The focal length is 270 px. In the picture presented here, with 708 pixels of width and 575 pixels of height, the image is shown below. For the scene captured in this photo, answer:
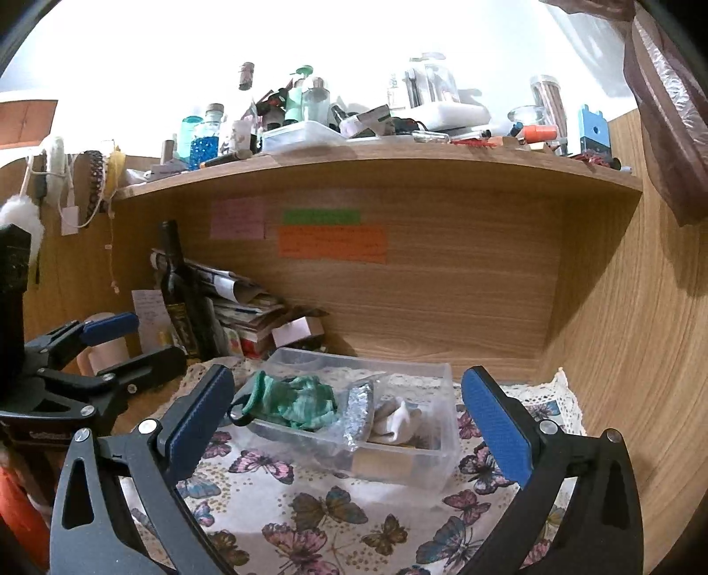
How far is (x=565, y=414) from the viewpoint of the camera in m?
0.270

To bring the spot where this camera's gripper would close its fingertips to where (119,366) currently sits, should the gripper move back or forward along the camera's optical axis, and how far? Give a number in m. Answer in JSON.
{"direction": "back", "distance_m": 0.033}

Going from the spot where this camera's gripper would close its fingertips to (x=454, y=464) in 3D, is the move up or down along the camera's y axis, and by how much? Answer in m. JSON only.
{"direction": "down", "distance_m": 0.127}

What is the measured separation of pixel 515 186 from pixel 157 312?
63.8 cm

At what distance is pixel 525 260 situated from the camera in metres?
0.386

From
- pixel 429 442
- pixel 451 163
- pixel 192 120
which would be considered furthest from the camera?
pixel 192 120

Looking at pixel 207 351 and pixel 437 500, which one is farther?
pixel 207 351

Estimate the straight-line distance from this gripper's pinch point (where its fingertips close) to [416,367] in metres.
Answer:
0.258

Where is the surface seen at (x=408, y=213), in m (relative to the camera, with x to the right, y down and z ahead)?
(0.099, -0.131, 0.424)

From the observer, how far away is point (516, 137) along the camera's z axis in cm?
18.5

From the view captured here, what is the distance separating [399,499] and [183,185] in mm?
450

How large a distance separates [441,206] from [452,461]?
36.1 cm

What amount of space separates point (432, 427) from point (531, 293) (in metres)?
0.280

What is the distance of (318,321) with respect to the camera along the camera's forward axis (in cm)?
50.6

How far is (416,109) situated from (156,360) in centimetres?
30.5

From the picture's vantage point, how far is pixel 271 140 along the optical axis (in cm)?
21.8

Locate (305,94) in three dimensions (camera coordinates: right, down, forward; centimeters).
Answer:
(-6.0, -28.5, 31.2)

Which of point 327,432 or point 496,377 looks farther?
point 496,377

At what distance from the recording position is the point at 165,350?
0.384 feet

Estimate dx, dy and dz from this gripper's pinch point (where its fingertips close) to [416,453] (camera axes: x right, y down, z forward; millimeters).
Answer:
(63, 111, 87)

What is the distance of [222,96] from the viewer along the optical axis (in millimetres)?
473

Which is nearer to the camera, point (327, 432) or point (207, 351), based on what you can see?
point (327, 432)

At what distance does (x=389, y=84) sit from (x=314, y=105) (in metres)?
0.133

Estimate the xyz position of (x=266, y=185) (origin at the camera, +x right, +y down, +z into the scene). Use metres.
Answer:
(-0.123, -0.165, 0.379)

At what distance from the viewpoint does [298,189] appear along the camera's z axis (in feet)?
1.512

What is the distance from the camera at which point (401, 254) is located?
1.466 feet

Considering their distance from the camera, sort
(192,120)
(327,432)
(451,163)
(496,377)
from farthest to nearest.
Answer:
(496,377)
(192,120)
(327,432)
(451,163)
